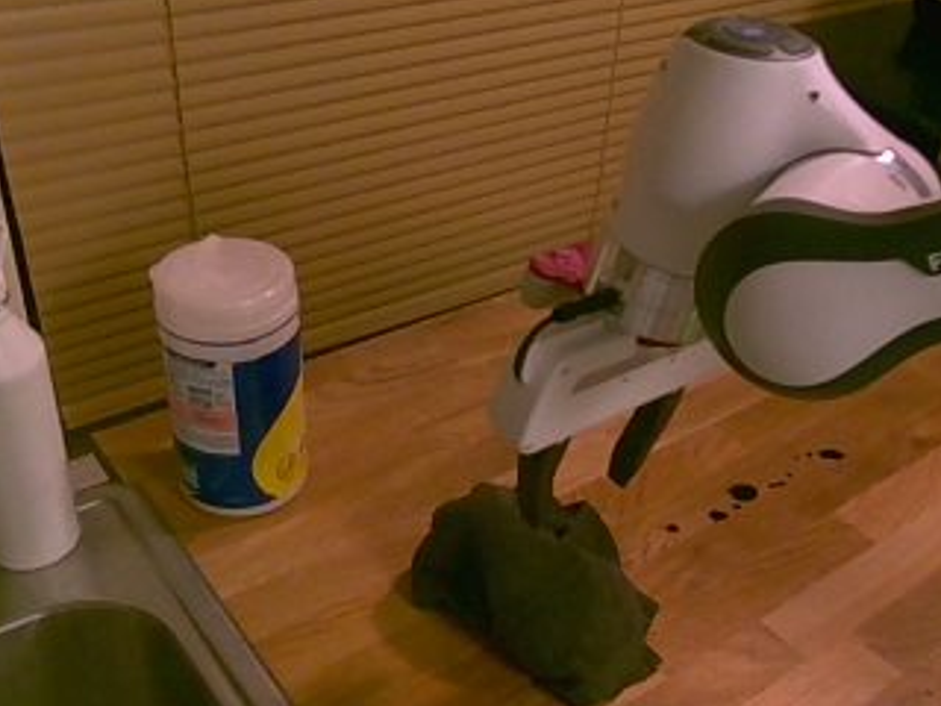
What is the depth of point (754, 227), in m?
0.55
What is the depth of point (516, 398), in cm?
67.8
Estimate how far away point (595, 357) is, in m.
0.68
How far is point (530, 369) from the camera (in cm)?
66.5
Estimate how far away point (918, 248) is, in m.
0.51
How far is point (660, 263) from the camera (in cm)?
65.3
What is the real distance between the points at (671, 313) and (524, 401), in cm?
9.8
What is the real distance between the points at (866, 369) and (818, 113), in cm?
14.4
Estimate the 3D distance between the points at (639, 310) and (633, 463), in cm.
18.7
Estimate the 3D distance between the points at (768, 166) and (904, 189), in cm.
7.1
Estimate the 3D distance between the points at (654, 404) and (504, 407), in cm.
14.7
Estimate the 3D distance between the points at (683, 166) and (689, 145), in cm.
1.2
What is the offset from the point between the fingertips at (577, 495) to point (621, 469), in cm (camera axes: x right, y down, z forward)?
3.2, -1.6, 2.0
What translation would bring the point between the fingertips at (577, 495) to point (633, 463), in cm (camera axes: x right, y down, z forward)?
4.0, -2.2, 0.9
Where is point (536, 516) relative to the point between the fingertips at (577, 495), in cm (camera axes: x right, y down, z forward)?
-2.8, 0.8, -4.1
